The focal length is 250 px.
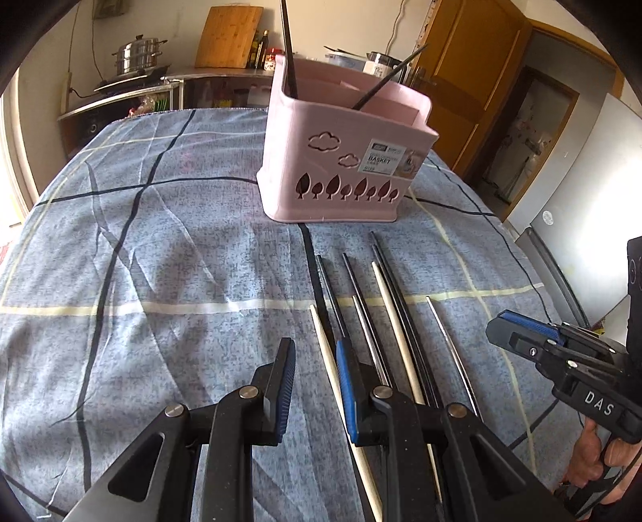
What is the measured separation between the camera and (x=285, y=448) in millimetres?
110

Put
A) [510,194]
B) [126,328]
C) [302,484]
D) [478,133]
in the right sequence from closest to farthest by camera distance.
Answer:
[302,484] < [126,328] < [478,133] < [510,194]

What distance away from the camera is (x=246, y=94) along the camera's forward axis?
3.513 ft

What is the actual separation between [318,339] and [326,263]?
6.6 centimetres

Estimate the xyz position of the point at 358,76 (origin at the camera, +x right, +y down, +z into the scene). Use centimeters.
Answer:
(4.3, -21.7, 19.3)

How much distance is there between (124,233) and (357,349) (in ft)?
0.69

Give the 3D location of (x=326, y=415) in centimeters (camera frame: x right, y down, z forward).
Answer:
(0.5, 7.7, 12.7)

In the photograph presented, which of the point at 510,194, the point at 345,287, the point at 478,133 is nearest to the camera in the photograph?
the point at 345,287

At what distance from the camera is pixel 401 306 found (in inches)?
7.35

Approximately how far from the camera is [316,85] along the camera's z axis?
0.16 meters

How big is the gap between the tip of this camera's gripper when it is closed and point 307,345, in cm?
2.3

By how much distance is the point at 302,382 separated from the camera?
0.448 ft

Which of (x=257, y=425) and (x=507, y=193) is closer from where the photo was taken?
(x=257, y=425)

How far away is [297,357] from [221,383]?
49 millimetres

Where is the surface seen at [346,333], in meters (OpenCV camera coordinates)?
(0.019, 0.035, 0.162)

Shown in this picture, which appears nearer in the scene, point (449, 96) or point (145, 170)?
point (145, 170)

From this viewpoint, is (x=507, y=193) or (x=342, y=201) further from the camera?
(x=507, y=193)

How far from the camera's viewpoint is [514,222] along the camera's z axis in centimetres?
209.3

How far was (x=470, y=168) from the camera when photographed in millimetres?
1538

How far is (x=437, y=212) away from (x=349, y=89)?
0.20 m

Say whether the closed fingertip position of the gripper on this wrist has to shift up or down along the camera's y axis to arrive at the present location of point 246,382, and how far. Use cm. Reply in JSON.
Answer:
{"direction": "down", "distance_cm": 2.3}

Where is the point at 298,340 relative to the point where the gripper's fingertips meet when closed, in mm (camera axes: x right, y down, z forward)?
(-12, 2, 22)

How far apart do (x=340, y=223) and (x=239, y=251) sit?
0.10m

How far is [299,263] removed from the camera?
189mm

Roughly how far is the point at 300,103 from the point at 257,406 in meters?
0.17

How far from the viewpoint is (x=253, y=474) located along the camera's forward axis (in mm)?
97

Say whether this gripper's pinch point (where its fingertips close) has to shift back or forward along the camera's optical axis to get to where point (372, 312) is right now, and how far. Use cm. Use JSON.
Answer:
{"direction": "forward", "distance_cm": 4.8}
